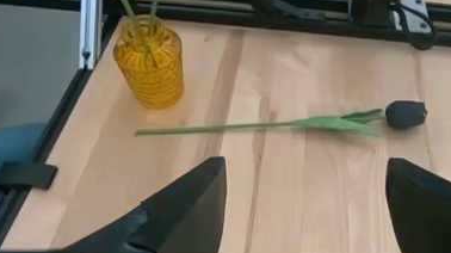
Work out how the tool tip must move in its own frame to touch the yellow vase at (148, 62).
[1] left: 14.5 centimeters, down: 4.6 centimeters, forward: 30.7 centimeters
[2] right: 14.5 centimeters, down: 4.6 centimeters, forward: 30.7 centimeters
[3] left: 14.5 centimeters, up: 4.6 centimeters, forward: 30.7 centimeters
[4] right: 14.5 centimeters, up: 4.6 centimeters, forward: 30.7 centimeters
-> 1
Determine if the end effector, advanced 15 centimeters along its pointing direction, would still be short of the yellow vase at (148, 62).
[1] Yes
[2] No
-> 1
